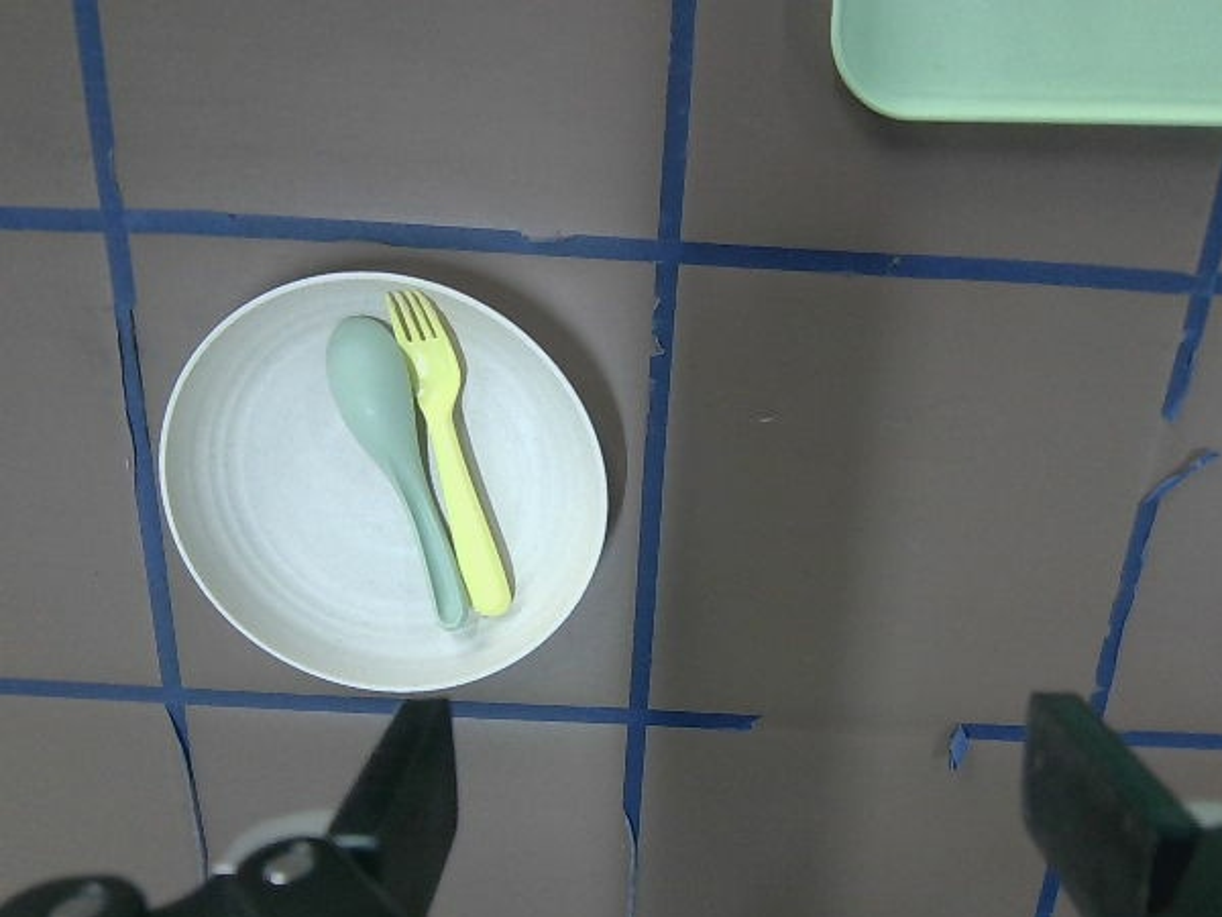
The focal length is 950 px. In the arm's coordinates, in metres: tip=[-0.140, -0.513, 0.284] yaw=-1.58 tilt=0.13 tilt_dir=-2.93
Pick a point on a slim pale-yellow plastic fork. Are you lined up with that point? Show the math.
Slim pale-yellow plastic fork: at (418, 325)
Spot straight below the gripper: (688, 364)
Error right in the image ≈ -0.117 m
Error up in the image ≈ 0.023 m
Image right, in the arm's axes = (cos(yaw), sin(yaw)) = (cos(-1.58), sin(-1.58)) = (-0.009, -1.000)
Image up, in the arm's axes = (-sin(yaw), cos(yaw)) = (1.000, -0.009)
Move = error right * image right + error up * image up = -0.117 * (-0.009, -1.000) + 0.023 * (1.000, -0.009) = (0.024, 0.117) m
Target = tip + move = (-0.140, -0.513) + (0.024, 0.117) = (-0.116, -0.396) m
Distance to move = sqrt(0.024^2 + 0.117^2) = 0.119 m
Lined up (within 0.02 m)? 0.119 >= 0.02, so no
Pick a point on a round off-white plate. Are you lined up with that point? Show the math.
Round off-white plate: at (292, 530)
Spot straight below the gripper: (688, 364)
Error right in the image ≈ -0.188 m
Error up in the image ≈ -0.074 m
Image right, in the arm's axes = (cos(yaw), sin(yaw)) = (cos(-1.58), sin(-1.58)) = (-0.009, -1.000)
Image up, in the arm's axes = (-sin(yaw), cos(yaw)) = (1.000, -0.009)
Move = error right * image right + error up * image up = -0.188 * (-0.009, -1.000) + (-0.074) * (1.000, -0.009) = (-0.072, 0.189) m
Target = tip + move = (-0.140, -0.513) + (-0.072, 0.189) = (-0.212, -0.324) m
Distance to move = sqrt((-0.072)^2 + 0.189^2) = 0.202 m
Lined up (within 0.02 m)? 0.202 >= 0.02, so no
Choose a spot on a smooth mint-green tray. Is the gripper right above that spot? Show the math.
Smooth mint-green tray: at (1155, 62)
Spot straight below the gripper: (688, 364)
Error right in the image ≈ 0.195 m
Error up in the image ≈ 0.123 m
Image right, in the arm's axes = (cos(yaw), sin(yaw)) = (cos(-1.58), sin(-1.58)) = (-0.009, -1.000)
Image up, in the arm's axes = (-sin(yaw), cos(yaw)) = (1.000, -0.009)
Move = error right * image right + error up * image up = 0.195 * (-0.009, -1.000) + 0.123 * (1.000, -0.009) = (0.121, -0.196) m
Target = tip + move = (-0.140, -0.513) + (0.121, -0.196) = (-0.019, -0.709) m
Distance to move = sqrt(0.121^2 + (-0.196)^2) = 0.230 m
Lined up (within 0.02 m)? 0.230 >= 0.02, so no
